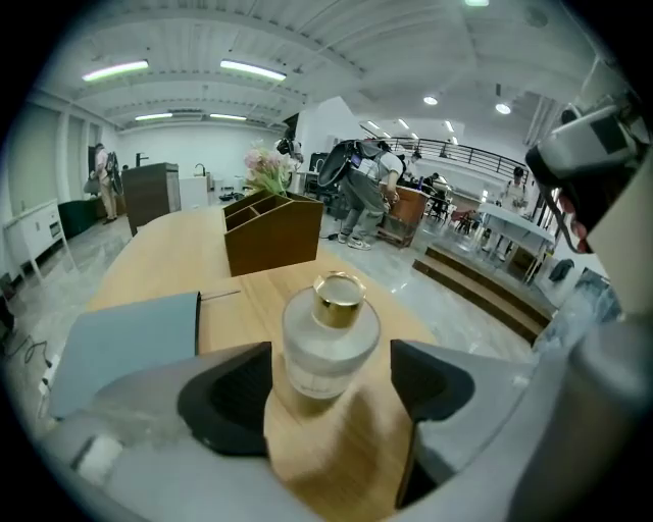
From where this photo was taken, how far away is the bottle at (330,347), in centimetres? Approximately 7.9 cm.
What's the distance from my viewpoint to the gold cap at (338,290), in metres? Roughly 0.081 m.
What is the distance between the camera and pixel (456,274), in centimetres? Maybe 126.9 cm.
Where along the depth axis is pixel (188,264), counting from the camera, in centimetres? Looks like 21.2 cm.
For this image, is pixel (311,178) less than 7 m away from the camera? Yep.
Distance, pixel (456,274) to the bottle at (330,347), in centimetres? About 173.1 cm apart.
